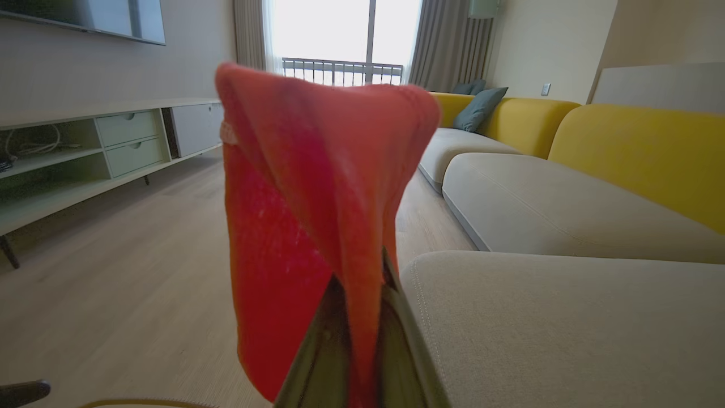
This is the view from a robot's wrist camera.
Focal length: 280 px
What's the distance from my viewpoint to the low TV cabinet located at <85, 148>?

48.8 inches.

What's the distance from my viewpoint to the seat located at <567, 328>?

13.7 inches.

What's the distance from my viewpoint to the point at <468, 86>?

127.0 inches.

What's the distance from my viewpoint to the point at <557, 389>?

10.9 inches.

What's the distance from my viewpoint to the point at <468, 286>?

17.3 inches.

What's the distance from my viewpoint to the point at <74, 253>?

43.1 inches.

